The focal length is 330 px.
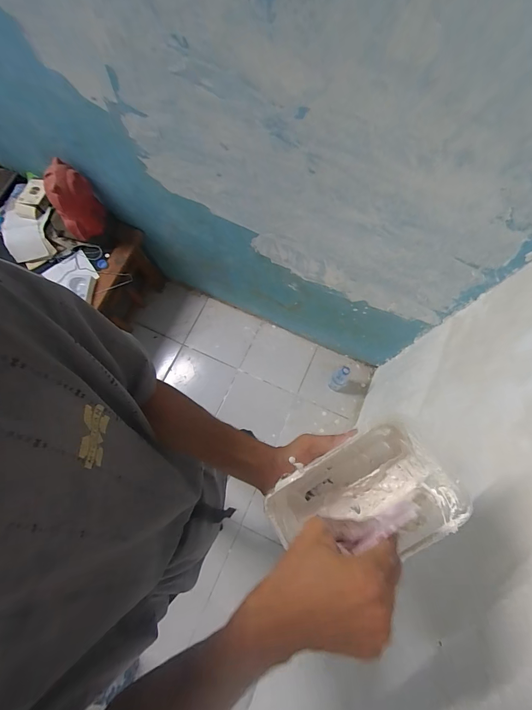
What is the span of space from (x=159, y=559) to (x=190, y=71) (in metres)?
0.757

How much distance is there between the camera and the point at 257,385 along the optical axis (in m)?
1.464

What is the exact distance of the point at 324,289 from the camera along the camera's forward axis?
3.421 feet

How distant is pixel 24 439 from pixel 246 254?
0.909 m

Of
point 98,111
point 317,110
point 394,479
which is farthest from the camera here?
point 98,111

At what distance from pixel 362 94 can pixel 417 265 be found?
1.277 ft

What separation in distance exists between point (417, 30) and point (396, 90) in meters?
0.063

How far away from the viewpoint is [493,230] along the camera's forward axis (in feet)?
1.951

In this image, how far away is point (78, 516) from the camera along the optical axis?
268 millimetres

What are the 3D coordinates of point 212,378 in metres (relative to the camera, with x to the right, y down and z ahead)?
(-0.242, 0.107, 1.466)

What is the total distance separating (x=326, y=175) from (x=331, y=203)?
0.074 metres

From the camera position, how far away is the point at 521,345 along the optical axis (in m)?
0.545

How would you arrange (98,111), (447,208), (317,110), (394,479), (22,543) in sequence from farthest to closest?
(98,111) > (447,208) > (317,110) > (394,479) > (22,543)

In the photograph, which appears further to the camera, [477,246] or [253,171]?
[253,171]

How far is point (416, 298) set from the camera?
0.881 meters

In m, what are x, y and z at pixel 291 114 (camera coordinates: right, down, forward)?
(0.044, -0.412, 0.559)

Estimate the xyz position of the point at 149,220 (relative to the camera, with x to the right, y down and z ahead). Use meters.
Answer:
(-0.379, -0.440, 1.066)

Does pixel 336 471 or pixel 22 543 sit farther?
pixel 336 471

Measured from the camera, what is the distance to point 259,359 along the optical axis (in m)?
1.497

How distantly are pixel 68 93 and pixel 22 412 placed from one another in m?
0.824

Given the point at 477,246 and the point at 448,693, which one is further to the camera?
the point at 477,246

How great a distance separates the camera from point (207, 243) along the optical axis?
1.064m

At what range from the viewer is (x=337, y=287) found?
3.312ft
